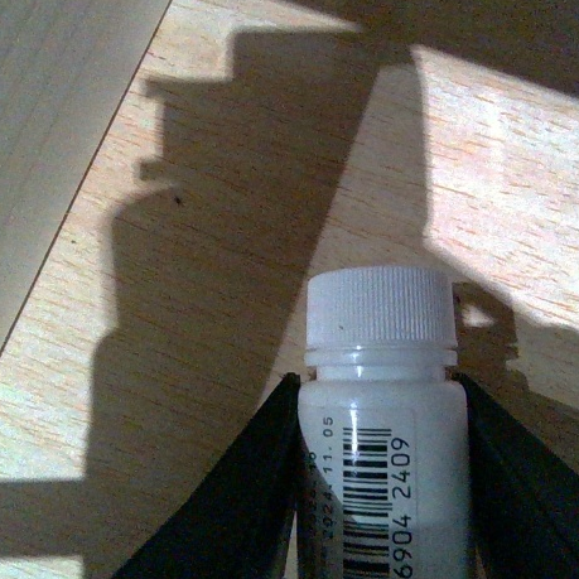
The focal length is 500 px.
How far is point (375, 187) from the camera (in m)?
0.122
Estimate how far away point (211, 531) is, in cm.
6.3
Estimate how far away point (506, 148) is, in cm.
12.2
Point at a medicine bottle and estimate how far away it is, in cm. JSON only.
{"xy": [382, 466], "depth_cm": 7.7}
